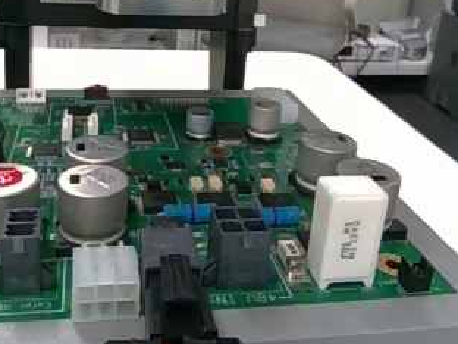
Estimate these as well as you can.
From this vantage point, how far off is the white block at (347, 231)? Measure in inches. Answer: It's roughly 5.4 in from the lens.
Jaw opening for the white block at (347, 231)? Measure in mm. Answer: That'd be about 17 mm.
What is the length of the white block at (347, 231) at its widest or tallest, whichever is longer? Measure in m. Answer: I'd put the white block at (347, 231) at 0.026 m.
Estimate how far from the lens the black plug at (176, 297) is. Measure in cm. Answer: Somewhere near 11.6 cm.
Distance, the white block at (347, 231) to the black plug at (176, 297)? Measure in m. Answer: 0.045 m
